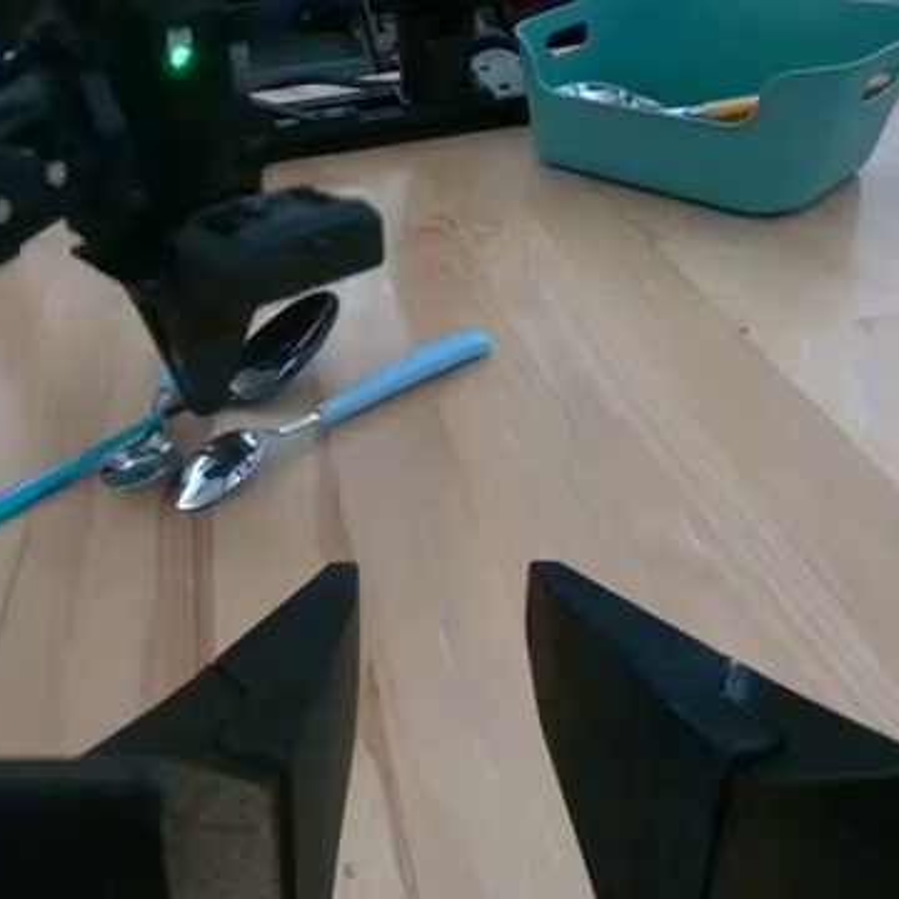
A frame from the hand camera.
You're trying to reach the blue-handled spoon at column 218, row 470. Move left or right?
Left.
is the gripper right of the blue handle at column 455, row 348
(Y/N)
N.
What distance lies between the silverware at column 285, row 345 and the tips of the gripper? A rough figure will do.
Around 25 centimetres.
